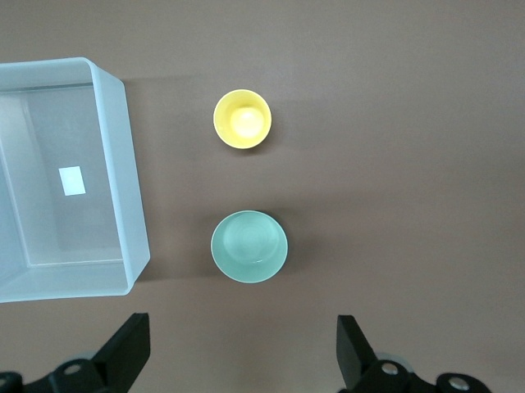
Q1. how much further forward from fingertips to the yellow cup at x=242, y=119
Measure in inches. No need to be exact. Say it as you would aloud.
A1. Fourteen inches.

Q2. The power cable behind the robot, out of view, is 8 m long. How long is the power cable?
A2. The power cable is 8 m long.

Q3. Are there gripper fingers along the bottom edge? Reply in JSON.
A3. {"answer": "yes"}

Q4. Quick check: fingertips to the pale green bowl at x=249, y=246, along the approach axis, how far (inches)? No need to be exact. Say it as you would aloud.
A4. Fifteen inches.

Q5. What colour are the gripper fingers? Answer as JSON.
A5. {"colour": "black"}

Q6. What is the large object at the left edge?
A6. It is a light blue plastic bin.

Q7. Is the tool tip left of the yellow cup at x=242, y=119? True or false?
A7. False.

